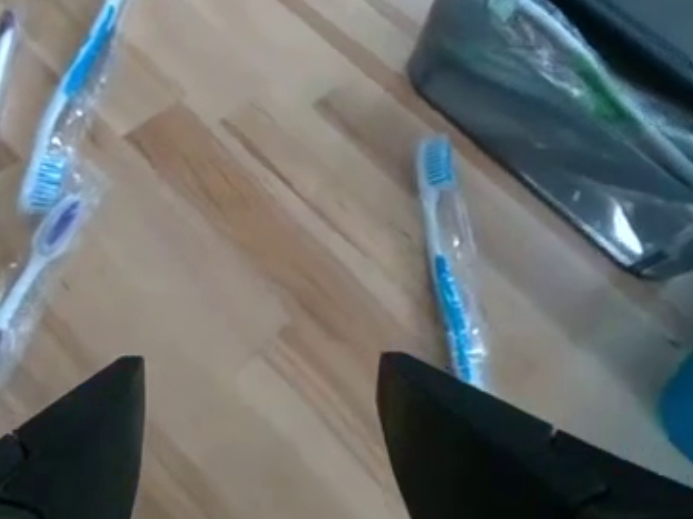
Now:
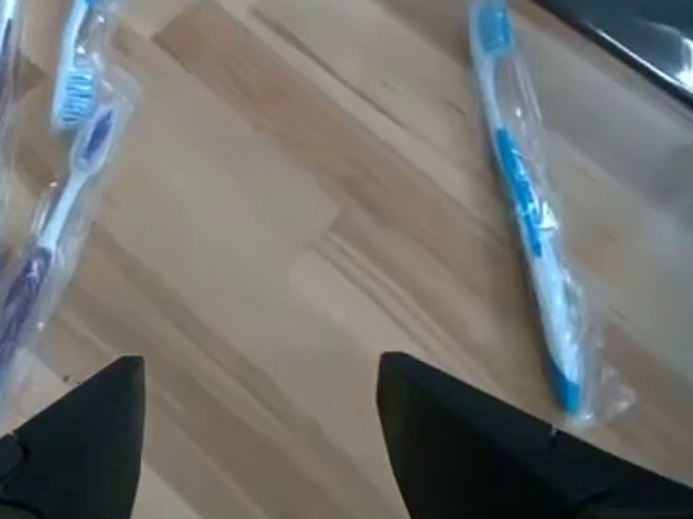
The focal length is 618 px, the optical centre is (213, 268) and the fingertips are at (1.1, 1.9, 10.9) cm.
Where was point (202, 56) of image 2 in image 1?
[172, 159]
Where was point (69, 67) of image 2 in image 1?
[42, 154]
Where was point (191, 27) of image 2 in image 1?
[163, 131]
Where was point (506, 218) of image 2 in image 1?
[439, 340]
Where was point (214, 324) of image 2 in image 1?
[157, 420]
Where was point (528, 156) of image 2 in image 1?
[462, 285]
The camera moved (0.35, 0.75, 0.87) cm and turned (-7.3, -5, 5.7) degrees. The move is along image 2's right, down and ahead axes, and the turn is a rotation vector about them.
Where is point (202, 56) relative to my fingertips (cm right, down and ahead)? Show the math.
Same point in image 1: (172, 159)
Lens distortion: small, but the shift is too small to rely on once the turn is undone
Estimated depth ≈ 27.5 cm
Right of the camera = (x - centre x) × depth / focal length = (202 - 213) × 27.5 / 618 = -0.5 cm
Down from the camera = (y - centre y) × depth / focal length = (56 - 268) × 27.5 / 618 = -9.4 cm
Offset = (right, down, depth) - fingertips = (-0.5, -9.4, 27.5) - (1.1, 1.9, 10.9) = (-1.6, -11.3, 16.6) cm
Between the fingers? no
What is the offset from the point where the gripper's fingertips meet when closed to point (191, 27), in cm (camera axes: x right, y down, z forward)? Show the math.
Same point in image 1: (163, 131)
Lens distortion: small
With the camera's turn undone = (163, 131) rotated by (7.3, 5, -5.7) degrees = (198, 50)
Parallax in y = 50 - 27 = 23 px
Pixels from centre = 50 - 268 = -218 px
Depth = (focal length × move down - pixels from centre × move ahead) / parallax = (618 × 0.75 - (-218) × 0.87) / 23 = (463.5 - (-189.66)) / 23 = 653.16 / 23 = 28.4 cm
Right of the camera = (x - centre x) × depth / focal length = (191 - 213) × 28.4 / 618 = -1.0 cm
Down from the camera = (y - centre y) × depth / focal length = (27 - 268) × 28.4 / 618 = -11.1 cm
Offset = (right, down, depth) - fingertips = (-1.0, -11.1, 28.4) - (1.1, 1.9, 10.9) = (-2.1, -13.0, 17.5) cm
Between the fingers? no
